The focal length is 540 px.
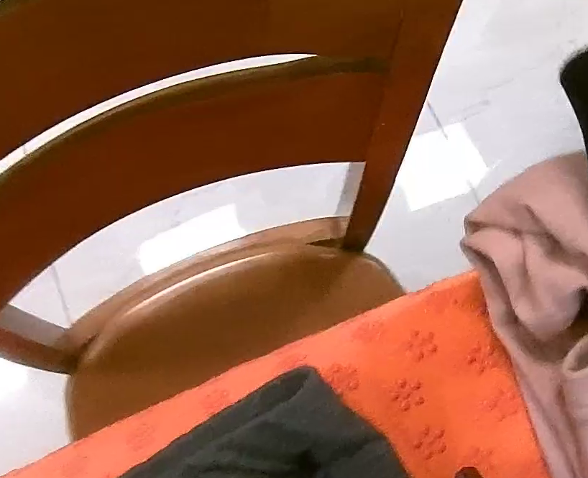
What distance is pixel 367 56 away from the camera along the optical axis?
0.987 feet

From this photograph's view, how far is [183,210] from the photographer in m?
1.01

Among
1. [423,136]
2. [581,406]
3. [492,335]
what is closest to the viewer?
[581,406]

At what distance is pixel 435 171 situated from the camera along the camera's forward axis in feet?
3.45

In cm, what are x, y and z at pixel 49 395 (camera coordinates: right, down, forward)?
(-47.2, 26.6, 90.9)

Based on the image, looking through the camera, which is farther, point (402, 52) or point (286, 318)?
point (286, 318)

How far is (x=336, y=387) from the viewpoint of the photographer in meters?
0.17

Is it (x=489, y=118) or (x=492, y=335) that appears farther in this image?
(x=489, y=118)

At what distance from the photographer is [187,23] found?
0.26 metres

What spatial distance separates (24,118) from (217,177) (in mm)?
157

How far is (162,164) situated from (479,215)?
9.96 inches

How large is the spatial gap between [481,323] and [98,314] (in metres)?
0.45

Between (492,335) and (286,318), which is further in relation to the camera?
(286,318)

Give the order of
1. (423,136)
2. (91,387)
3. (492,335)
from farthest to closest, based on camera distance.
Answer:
(423,136) → (91,387) → (492,335)

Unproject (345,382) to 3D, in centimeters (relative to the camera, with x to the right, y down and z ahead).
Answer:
(1.6, 4.5, 16.7)

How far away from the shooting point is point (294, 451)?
144mm

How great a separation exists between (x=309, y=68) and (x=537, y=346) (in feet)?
0.74

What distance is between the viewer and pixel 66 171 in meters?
0.32

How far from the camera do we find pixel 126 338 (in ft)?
1.71

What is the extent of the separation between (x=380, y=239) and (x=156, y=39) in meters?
0.79

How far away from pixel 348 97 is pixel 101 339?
35.0 cm

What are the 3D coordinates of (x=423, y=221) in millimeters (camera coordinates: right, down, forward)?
(247, -38, 1023)

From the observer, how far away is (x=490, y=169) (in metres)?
1.05
